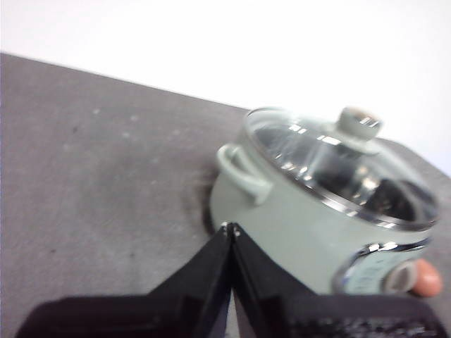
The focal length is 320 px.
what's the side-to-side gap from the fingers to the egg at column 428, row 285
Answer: Right 263 mm.
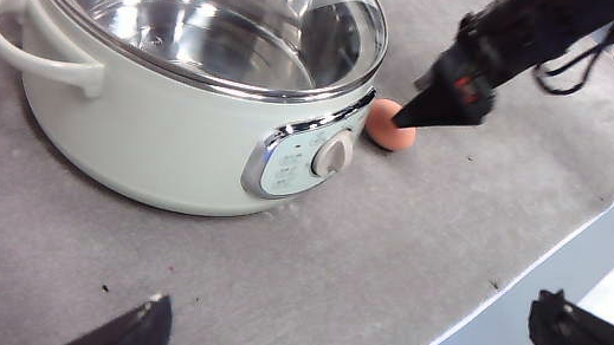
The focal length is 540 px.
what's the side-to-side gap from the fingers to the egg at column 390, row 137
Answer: Right 36 mm.
